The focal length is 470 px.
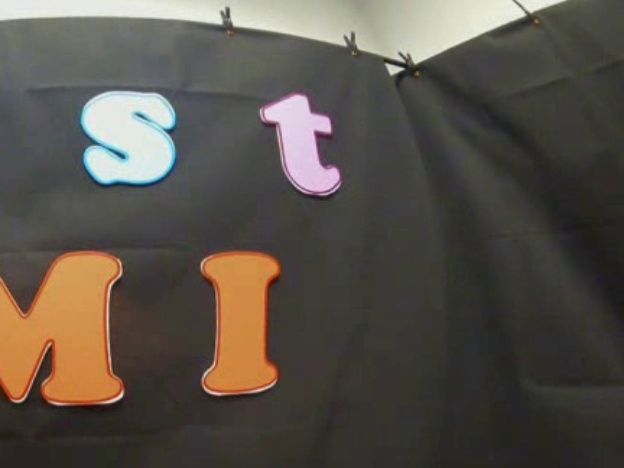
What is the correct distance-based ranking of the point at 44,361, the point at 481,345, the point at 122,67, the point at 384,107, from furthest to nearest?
the point at 384,107 → the point at 481,345 → the point at 122,67 → the point at 44,361

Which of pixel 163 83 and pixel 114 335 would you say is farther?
pixel 163 83

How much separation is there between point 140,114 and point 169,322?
52.4 cm

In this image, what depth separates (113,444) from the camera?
2.377 ft

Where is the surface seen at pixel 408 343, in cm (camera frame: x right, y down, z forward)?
(25.2, 27.9, 111.1)

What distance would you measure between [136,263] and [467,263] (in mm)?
871

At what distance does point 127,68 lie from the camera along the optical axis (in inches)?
38.83

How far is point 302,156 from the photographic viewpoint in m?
1.135

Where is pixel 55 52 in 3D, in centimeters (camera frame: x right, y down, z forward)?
(-52.5, -52.5, 91.1)

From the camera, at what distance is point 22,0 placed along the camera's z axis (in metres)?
0.942

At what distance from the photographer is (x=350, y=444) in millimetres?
962

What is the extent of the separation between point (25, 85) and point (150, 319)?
656 mm

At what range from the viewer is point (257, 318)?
94.0 cm

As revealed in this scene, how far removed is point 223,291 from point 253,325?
0.336 ft

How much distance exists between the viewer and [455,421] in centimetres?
108.9

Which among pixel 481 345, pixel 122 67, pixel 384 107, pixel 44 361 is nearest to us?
pixel 44 361

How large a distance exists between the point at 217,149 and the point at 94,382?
62.7 centimetres

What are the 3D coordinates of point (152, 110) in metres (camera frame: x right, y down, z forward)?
(-0.324, -0.324, 0.972)

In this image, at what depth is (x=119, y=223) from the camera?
853 millimetres

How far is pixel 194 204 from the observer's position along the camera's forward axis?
3.099 ft

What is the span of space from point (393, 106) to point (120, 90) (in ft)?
2.660

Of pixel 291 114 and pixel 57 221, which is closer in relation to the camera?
pixel 57 221

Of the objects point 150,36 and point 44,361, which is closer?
point 44,361
